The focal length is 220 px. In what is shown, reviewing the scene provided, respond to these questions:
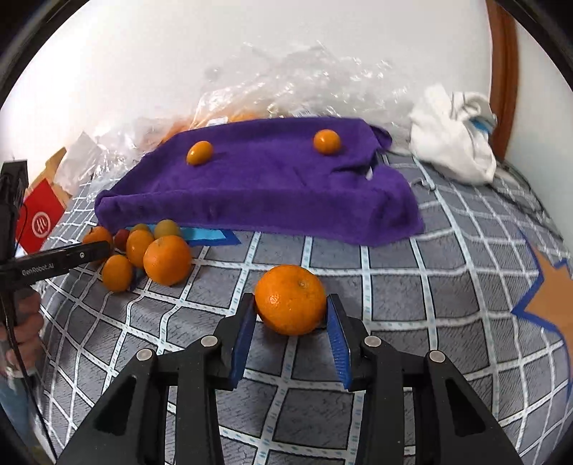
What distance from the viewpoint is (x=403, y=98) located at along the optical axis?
0.995 feet

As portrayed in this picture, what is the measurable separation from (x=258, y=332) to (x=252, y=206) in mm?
95

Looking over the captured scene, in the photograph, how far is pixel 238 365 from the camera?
0.072 metres

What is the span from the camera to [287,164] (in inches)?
9.81

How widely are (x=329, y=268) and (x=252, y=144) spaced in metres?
0.247

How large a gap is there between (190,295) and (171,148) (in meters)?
0.297

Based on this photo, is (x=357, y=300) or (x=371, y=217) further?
(x=371, y=217)

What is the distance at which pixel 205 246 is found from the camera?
0.179 m

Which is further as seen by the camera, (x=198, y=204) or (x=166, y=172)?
(x=166, y=172)

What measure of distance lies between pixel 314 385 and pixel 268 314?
46 mm

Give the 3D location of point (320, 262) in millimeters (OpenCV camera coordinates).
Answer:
(21, 14, 155)

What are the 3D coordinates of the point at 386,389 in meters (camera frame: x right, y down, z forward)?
(0.029, 0.045, 0.052)

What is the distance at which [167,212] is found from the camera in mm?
188

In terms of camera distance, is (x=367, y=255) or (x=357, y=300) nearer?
(x=357, y=300)

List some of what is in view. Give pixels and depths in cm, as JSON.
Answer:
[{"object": "grey sheet", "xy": [411, 286], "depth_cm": 12.9}]

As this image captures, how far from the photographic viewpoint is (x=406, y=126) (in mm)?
316

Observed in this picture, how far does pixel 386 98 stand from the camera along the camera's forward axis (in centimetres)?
31.3

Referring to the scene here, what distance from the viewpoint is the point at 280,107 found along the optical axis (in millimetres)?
347
